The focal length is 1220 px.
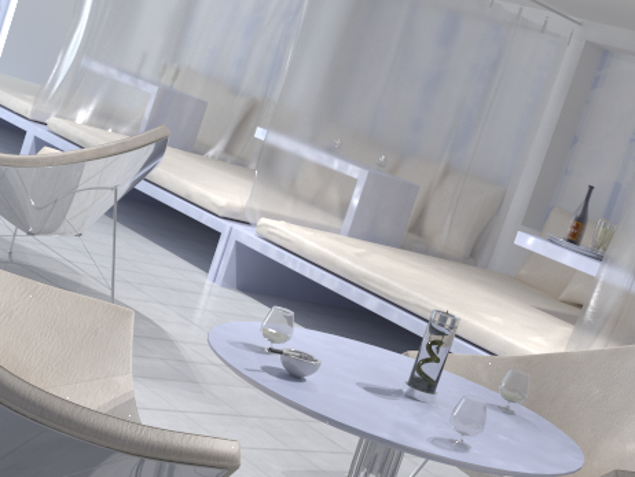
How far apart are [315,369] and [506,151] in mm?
5030

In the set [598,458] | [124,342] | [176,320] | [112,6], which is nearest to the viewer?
[124,342]

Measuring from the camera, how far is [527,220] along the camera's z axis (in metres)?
7.38

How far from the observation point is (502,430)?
2495 millimetres

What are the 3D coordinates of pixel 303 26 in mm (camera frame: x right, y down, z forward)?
(-67, -1037, 6013)

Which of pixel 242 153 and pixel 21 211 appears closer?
pixel 21 211

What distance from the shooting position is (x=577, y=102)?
735cm

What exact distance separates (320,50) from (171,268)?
1.32 metres

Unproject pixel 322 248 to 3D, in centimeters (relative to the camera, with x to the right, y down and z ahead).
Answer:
(3, 4, 567)

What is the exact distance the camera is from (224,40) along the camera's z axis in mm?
8409

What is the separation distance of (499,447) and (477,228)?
4979mm

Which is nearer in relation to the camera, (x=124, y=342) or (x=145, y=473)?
(x=145, y=473)

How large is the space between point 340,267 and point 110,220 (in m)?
1.99

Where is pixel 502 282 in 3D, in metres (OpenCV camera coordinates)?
(1.02, 0.24, 6.66)

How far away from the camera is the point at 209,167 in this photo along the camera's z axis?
25.4 feet

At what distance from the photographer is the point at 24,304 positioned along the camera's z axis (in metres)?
2.70

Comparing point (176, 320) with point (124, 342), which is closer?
point (124, 342)

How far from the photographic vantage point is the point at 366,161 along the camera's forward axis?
21.6 feet

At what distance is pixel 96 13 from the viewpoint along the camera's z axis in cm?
777

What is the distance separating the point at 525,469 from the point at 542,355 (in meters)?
1.42

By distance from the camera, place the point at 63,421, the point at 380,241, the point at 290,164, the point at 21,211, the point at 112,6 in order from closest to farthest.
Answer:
the point at 63,421, the point at 21,211, the point at 290,164, the point at 380,241, the point at 112,6

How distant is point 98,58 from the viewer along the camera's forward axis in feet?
26.0

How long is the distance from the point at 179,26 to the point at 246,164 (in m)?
1.21
